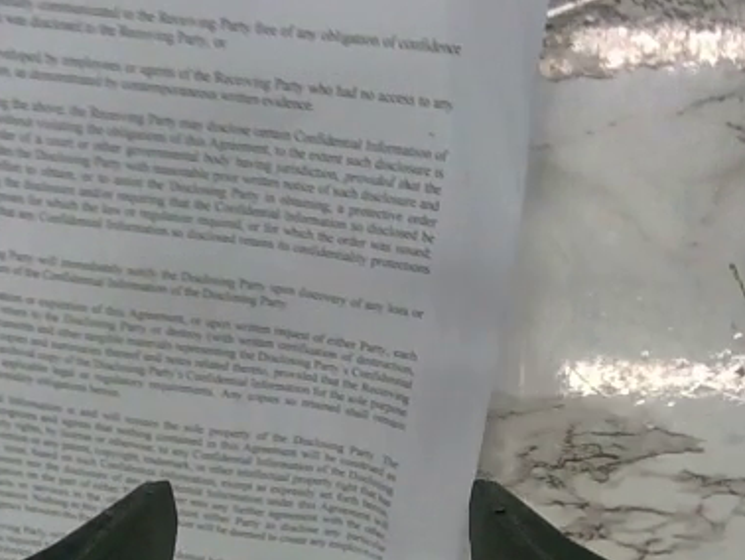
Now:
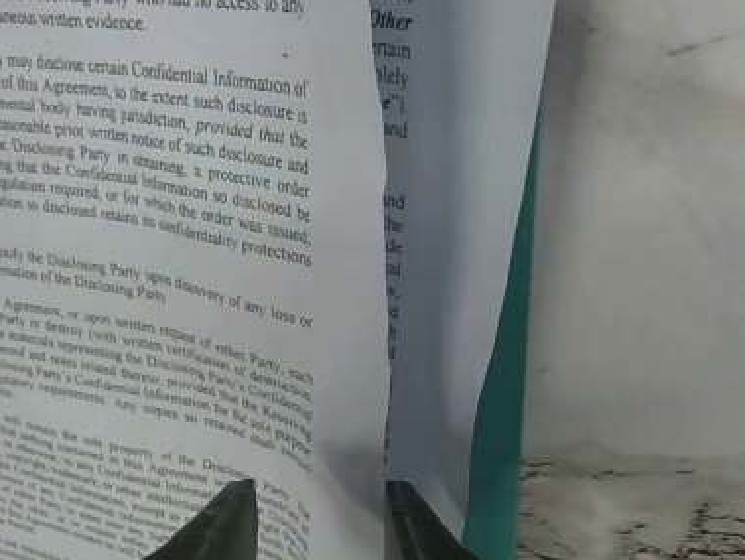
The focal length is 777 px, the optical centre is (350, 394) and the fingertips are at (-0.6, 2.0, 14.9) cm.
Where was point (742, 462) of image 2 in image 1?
[591, 395]
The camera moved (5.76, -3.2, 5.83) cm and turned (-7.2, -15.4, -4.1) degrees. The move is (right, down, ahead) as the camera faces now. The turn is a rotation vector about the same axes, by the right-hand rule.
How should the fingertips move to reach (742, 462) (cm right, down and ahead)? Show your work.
Same point in image 1: (591, 395)
Lens distortion: small
Without the rotation = (591, 395) rotated by (7.2, 15.4, 4.1) degrees = (853, 318)
Shift in y = 318 - 462 = -144 px
Pixels from centre = 318 - 394 = -76 px
Depth = (focal length × move down - pixels from centre × move ahead) / shift = (777 × (-3.2) - (-76) × 5.83) / (-144) = (-2486.4 - (-443.08)) / (-144) = -2043.32 / (-144) = 14.2 cm
Right of the camera = (x - centre x) × depth / focal length = (742 - 350) × 14.2 / 777 = 7.2 cm
Down from the camera = (y - centre y) × depth / focal length = (462 - 394) × 14.2 / 777 = 1.2 cm
From the fingertips = (right, down, depth) - fingertips = (7.2, 1.2, 14.2) - (-0.6, 2.0, 14.9) = (7.8, -0.8, -0.7) cm
If I closed now, would that point be between the fingertips? no
